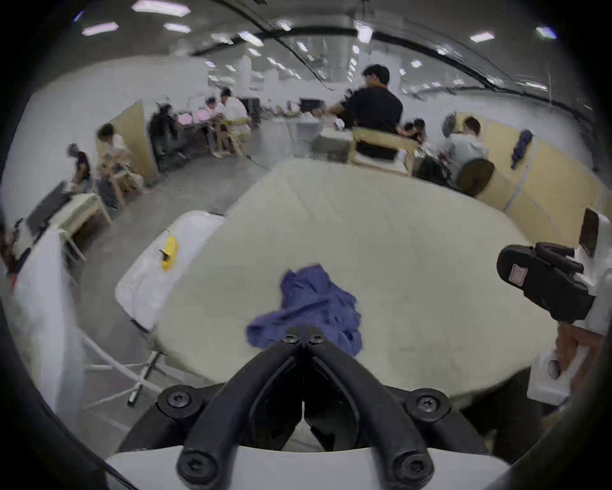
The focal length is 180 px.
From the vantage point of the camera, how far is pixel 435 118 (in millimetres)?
2470

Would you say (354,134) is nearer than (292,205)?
No

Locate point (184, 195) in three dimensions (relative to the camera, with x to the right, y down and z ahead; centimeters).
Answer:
(-138.4, -57.7, 171.7)

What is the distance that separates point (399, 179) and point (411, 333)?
0.905m

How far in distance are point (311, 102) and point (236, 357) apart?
30.382 feet

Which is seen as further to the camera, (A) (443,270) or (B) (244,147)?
(B) (244,147)

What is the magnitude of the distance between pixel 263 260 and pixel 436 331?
45.5cm

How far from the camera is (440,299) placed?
14.84 inches

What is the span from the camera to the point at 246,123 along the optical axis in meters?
2.443

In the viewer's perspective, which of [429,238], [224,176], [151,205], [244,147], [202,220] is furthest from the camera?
[244,147]

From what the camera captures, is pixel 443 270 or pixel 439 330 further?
pixel 443 270

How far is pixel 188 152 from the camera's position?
273.9cm

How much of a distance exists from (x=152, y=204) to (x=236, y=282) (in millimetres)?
2128

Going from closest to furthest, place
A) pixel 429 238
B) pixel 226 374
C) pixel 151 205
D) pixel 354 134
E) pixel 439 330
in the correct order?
pixel 226 374, pixel 439 330, pixel 429 238, pixel 354 134, pixel 151 205

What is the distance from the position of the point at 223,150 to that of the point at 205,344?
3.329 metres

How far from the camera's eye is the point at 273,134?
4.476m

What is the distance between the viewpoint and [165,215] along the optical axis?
1.434 metres

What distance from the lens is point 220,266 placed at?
0.422 metres

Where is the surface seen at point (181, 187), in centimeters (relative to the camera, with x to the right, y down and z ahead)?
(-159.8, -75.6, 189.1)

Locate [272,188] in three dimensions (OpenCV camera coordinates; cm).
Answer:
(-14.4, -24.5, 73.2)

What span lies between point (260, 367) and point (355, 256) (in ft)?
1.435

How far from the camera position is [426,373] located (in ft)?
0.830

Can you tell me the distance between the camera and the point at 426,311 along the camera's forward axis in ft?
1.160
